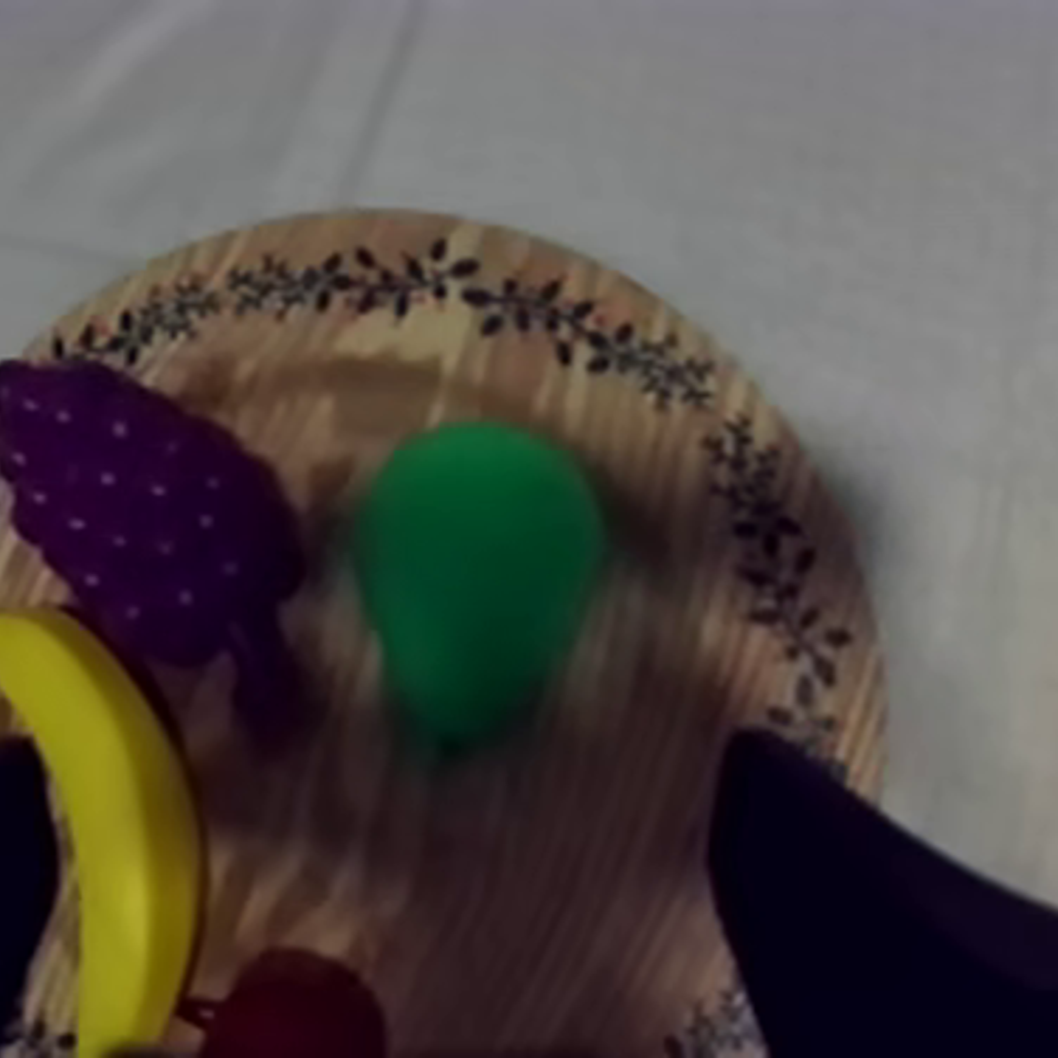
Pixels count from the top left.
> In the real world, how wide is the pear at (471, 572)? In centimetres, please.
Roughly 5.9 cm.
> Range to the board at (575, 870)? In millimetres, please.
Roughly 286 mm from the viewpoint.
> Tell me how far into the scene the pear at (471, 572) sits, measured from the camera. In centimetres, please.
Close to 25.6 cm.
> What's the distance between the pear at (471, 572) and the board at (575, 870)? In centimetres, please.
Around 9.3 cm.
